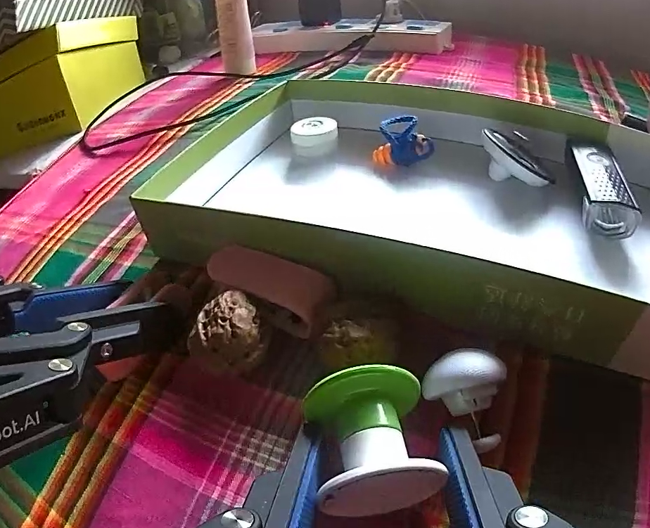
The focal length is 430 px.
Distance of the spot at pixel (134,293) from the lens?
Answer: 16.9 cm
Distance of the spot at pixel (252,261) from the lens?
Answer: 15.6 cm
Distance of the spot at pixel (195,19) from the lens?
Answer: 52.9 cm
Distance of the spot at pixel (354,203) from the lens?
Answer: 21.0 cm
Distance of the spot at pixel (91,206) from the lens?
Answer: 26.4 cm
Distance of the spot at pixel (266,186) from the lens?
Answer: 23.3 cm
